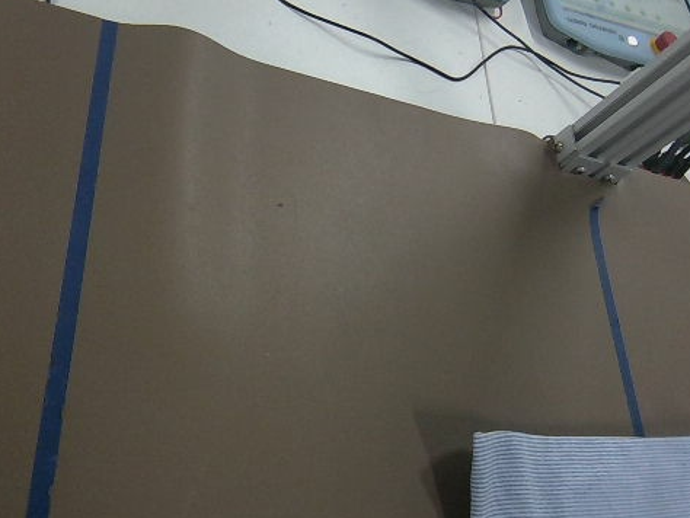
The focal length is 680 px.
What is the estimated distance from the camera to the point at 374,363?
0.423m

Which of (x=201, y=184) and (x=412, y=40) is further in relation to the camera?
(x=412, y=40)

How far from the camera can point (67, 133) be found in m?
0.397

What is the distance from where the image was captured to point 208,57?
1.534ft

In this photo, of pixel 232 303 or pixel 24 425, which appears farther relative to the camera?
pixel 232 303

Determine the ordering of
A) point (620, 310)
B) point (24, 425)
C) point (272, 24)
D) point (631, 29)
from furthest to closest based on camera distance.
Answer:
point (631, 29), point (272, 24), point (620, 310), point (24, 425)

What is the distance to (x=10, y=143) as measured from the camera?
0.378 m

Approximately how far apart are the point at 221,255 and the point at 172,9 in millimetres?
321

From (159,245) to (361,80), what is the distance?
36.2 centimetres

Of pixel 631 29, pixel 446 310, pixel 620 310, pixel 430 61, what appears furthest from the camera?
pixel 631 29

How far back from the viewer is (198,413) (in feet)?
1.184

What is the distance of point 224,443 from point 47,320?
11.3 centimetres

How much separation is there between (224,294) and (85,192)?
99 millimetres

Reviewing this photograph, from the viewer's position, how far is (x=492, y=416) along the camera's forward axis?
44.6cm

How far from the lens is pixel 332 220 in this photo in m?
0.456

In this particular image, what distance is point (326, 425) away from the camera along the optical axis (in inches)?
15.41

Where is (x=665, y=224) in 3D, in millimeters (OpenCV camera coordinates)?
(286, -30, 617)

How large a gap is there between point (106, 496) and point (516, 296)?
1.022 ft

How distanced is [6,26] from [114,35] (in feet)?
0.212

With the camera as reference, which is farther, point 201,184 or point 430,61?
point 430,61

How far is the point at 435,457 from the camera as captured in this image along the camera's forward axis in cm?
41.4

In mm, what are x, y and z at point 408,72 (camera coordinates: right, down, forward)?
(66, -197, 721)

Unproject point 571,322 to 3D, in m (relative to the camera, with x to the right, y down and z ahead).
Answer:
(0.169, 0.047, 0.513)
